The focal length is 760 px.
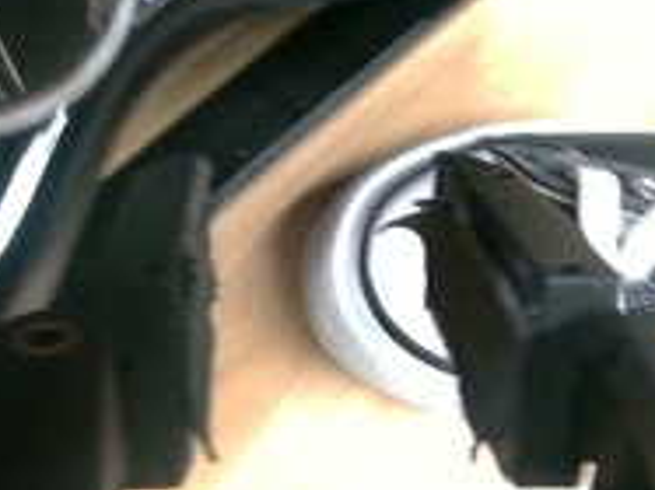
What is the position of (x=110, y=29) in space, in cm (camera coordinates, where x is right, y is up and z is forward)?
(-3.3, 3.3, 11.2)

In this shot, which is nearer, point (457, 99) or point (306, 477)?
point (306, 477)

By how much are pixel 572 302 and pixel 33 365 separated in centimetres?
5.5

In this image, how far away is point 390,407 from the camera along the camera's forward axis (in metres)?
0.237

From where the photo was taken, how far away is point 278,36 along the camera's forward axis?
25.0 cm

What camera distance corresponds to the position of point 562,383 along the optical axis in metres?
0.084

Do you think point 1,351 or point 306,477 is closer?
point 1,351

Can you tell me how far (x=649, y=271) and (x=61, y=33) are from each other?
153 millimetres

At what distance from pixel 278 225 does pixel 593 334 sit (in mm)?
169

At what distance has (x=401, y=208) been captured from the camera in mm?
220

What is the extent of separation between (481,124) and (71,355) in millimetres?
209

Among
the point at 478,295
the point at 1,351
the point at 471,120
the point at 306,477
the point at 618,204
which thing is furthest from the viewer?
the point at 471,120

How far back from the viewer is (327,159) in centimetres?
25.2

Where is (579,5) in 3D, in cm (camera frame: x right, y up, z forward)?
(8.8, 8.5, 27.4)

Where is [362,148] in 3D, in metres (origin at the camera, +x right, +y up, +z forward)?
(0.011, 0.032, 0.254)

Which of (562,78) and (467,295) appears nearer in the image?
(467,295)

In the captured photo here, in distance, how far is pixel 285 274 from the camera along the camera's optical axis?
0.794 feet

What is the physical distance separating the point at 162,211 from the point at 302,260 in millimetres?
146

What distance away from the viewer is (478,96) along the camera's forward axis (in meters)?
0.262

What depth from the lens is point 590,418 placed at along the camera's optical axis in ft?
0.272

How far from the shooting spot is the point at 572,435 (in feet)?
0.283

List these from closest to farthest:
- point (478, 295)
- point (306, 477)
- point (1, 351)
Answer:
point (1, 351)
point (478, 295)
point (306, 477)

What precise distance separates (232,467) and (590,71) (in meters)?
0.178
